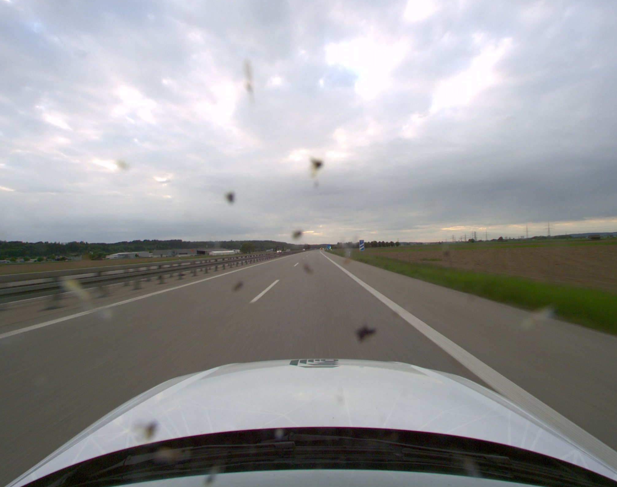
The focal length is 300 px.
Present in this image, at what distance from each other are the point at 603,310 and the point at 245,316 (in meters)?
6.96

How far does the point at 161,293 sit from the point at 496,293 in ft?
36.4

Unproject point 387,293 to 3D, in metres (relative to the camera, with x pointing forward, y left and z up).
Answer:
(9.93, -2.62, -1.65)

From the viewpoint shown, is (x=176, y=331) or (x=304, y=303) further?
(x=304, y=303)

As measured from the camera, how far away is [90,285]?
9.47 meters

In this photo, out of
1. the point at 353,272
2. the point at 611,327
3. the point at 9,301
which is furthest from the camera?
the point at 353,272

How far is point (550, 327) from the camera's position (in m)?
5.53

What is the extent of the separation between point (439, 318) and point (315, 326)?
2639 mm

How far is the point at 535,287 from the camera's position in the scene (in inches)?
298

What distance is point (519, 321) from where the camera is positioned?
5.94m

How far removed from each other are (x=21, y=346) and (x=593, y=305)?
10.3 m

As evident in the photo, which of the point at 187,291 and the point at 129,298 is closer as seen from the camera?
the point at 129,298

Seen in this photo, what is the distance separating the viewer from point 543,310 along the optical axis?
267 inches

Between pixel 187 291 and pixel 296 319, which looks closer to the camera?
pixel 296 319

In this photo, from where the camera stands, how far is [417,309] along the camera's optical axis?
7.34m

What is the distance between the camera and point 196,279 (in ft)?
52.3

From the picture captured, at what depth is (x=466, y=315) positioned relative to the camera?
6.64 meters

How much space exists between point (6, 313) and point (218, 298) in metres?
5.78

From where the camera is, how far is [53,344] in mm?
4981

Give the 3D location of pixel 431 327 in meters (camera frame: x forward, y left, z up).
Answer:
(5.61, -2.32, -1.57)

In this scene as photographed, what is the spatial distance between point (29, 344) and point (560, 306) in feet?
33.4

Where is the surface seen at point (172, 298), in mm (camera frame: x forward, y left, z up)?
(9675, 4425, -1750)

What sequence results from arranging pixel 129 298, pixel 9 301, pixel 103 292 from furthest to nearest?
pixel 103 292 > pixel 129 298 > pixel 9 301
